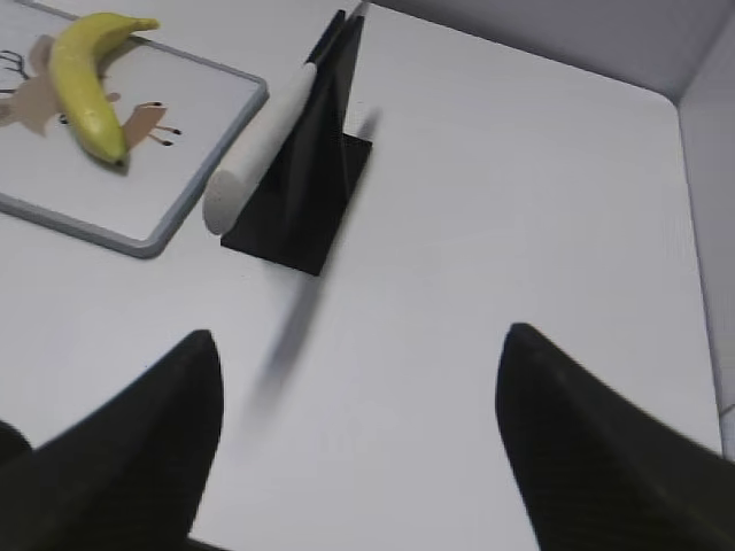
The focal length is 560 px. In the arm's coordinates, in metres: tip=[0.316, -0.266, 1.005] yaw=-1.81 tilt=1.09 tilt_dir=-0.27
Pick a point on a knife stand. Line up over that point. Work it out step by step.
Knife stand: at (301, 172)
Spot straight below the gripper: below the image
Error right in the image ≈ -0.026 m
Error up in the image ≈ 0.219 m
Image right, in the arm's axes = (cos(yaw), sin(yaw)) = (cos(-1.81), sin(-1.81)) = (-0.237, -0.972)
Image up, in the arm's axes = (-sin(yaw), cos(yaw)) = (0.972, -0.237)
Move = error right * image right + error up * image up = -0.026 * (-0.237, -0.972) + 0.219 * (0.972, -0.237) = (0.219, -0.027) m
New position = tip + move = (0.316, -0.266) + (0.219, -0.027) = (0.535, -0.293) m
Length of the move = sqrt(0.219^2 + (-0.027)^2) = 0.221 m
Lined up before the move (within 0.02 m)? 0.221 >= 0.02, so no
